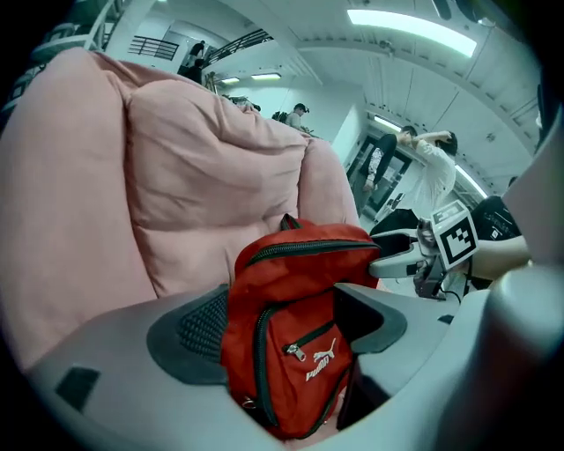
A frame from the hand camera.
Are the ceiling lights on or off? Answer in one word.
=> On
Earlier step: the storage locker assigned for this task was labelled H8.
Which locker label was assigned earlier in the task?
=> The assigned locker label was H8.
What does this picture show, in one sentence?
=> It shows a gripper's view of a small zippered bag held in front of a soft pink chair in a bright indoor space.
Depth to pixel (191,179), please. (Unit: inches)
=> 5.7
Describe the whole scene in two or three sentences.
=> A gripper holds a small bag in front of a large padded pink seat. Another gripper with a black-and-white square marker is on the right, near a person's arm. Several people are in the bright indoor space behind, under long ceiling lights.
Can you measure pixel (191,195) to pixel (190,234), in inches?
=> 2.3
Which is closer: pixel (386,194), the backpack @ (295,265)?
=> backpack @ (295,265)
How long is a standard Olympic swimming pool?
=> A standard Olympic swimming pool is 50 metres long.
